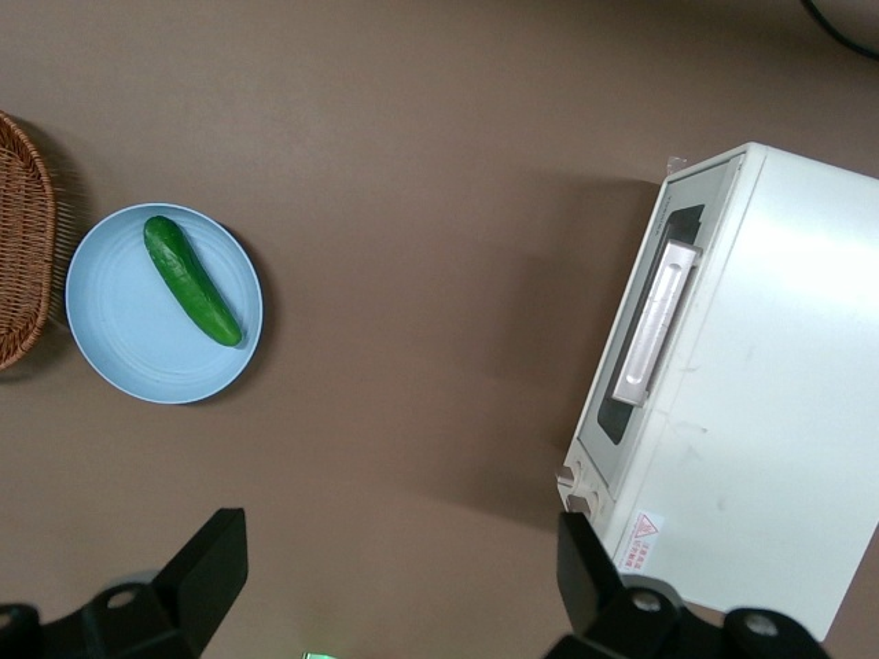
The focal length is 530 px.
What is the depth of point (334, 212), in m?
0.601
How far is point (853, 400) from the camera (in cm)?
40.0
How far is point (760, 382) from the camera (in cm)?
40.0
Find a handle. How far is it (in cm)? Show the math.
Position in the image: (679, 257)
Edge pixels: (626, 401), (684, 243)
Size in the image = √((684 - 626)² + (401 - 243)²) = 168 px
Actual size ≈ 13.2 cm
Depth = focal length · actual size / size in the image = 530 · 13.2 / 168 = 41.6 cm
